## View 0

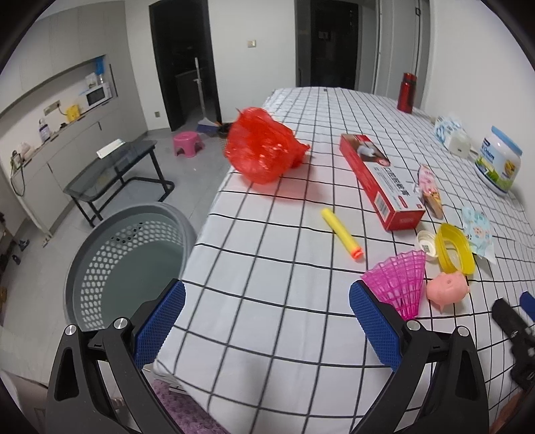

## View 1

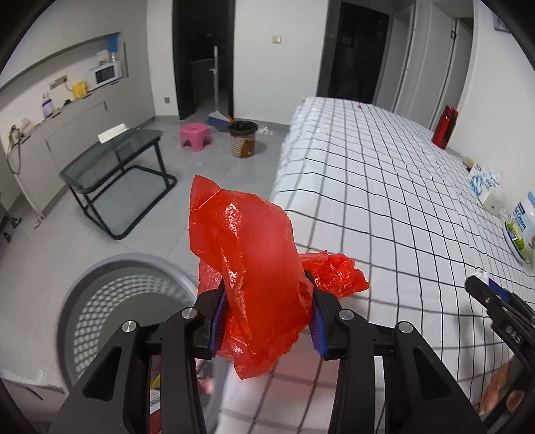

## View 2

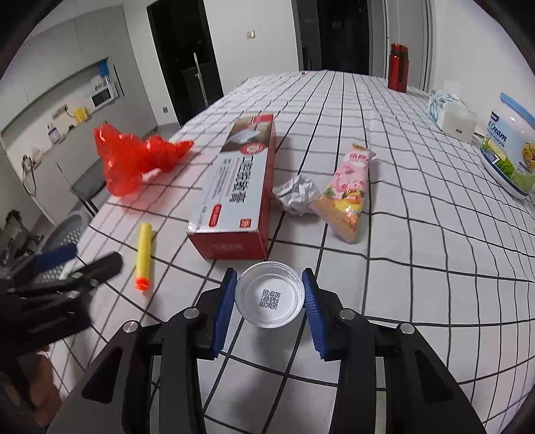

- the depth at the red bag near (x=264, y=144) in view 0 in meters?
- Roughly 0.239 m from the viewpoint.
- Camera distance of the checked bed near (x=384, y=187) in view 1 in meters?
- Looks like 0.321 m.
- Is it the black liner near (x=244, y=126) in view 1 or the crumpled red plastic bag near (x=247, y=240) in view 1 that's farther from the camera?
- The black liner sits farther back.
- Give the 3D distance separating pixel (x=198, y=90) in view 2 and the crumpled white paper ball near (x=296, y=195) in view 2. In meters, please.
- It's about 3.332 m.
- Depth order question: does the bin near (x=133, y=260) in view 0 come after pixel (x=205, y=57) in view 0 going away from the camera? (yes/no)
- No
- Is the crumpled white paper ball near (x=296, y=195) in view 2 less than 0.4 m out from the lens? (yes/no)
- Yes
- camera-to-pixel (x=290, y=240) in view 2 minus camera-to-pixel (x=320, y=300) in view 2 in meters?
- 0.074 m farther.
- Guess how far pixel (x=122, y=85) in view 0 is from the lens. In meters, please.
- 1.698 m.
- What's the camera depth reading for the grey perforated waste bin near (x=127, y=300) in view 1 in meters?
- Its depth is about 0.265 m.
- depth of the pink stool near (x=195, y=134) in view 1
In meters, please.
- I'd estimate 1.645 m.
